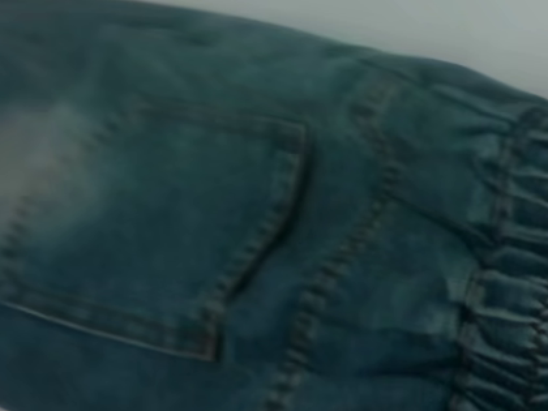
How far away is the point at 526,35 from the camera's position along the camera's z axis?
340 mm

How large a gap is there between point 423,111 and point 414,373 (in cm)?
9.9

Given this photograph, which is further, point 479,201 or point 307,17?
point 307,17

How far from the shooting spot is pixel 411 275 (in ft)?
0.902

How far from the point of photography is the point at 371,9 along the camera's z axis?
0.386m

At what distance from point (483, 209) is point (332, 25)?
15.9 cm

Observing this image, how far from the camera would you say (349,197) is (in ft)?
0.994

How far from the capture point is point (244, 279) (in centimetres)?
30.8

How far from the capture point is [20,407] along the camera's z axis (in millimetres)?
354

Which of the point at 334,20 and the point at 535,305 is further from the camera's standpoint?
the point at 334,20

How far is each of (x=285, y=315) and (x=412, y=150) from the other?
77 millimetres

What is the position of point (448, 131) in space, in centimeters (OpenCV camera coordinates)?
(6.4, -2.7, 28.8)

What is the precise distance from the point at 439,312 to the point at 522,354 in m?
0.030

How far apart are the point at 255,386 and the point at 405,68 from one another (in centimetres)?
13.6

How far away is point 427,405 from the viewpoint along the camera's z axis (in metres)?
0.255

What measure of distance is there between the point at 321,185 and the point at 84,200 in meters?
0.113

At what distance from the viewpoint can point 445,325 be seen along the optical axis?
25.9 cm

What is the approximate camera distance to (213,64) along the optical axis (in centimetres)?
36.3

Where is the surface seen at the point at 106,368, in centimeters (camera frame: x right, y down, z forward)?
(-6.7, 6.5, 32.4)

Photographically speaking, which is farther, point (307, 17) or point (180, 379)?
point (307, 17)

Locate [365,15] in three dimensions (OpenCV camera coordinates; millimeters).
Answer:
(45, -94, 386)
